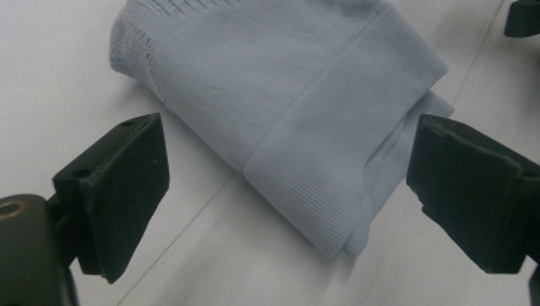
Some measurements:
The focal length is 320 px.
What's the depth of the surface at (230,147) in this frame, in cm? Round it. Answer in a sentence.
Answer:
I'd estimate 15 centimeters.
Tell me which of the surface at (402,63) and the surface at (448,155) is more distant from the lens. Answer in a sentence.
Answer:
The surface at (402,63) is more distant.
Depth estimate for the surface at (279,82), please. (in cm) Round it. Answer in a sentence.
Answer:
That's 16 centimeters.
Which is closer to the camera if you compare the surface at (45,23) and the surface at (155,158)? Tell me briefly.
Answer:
Going with the surface at (155,158).
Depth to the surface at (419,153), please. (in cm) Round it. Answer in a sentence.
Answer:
Its depth is about 10 centimeters.
